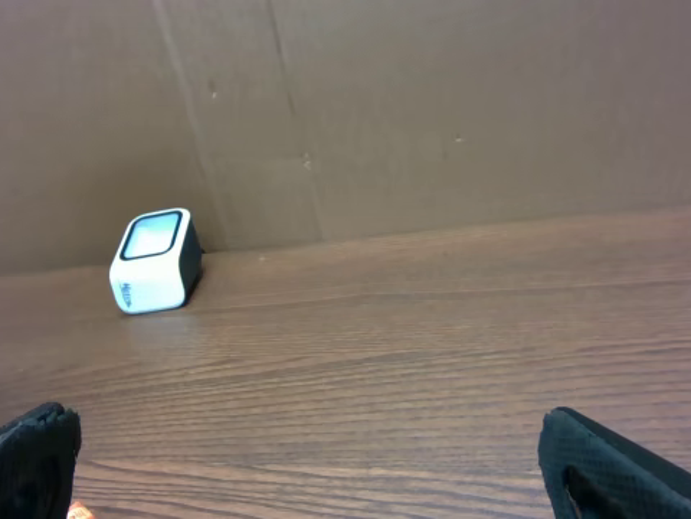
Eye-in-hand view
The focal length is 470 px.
Point (x=670, y=28) sits 49 cm from the camera.
Between point (x=645, y=398) and point (x=12, y=271), the object deeper in the scene is point (x=12, y=271).
The depth at point (x=362, y=329) is 45 cm.
From where the picture was taken, point (x=16, y=340) is about 55 cm away.
